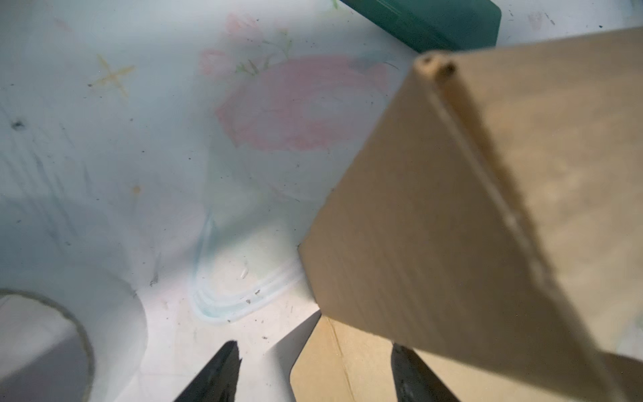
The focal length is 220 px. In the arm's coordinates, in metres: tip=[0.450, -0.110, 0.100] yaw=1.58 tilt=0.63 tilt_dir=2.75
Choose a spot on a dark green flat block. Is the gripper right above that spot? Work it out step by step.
Dark green flat block: at (435, 21)
Spot straight below the gripper: (279, 300)
Error right in the image ≈ 0.139 m
Error up in the image ≈ 0.237 m
Image right, in the arm's axes = (cos(yaw), sin(yaw)) = (cos(1.58), sin(1.58)) = (-0.009, 1.000)
Image up, in the arm's axes = (-sin(yaw), cos(yaw)) = (-1.000, -0.009)
Move = error right × image right + error up × image up = 0.139 × (-0.009, 1.000) + 0.237 × (-1.000, -0.009) = (-0.238, 0.137) m
Target = tip + move = (0.450, -0.110) + (-0.238, 0.137) = (0.212, 0.027) m
Distance to move = √((-0.238)² + 0.137²) = 0.275 m
Lined up (within 0.02 m)? 0.275 ≥ 0.02, so no
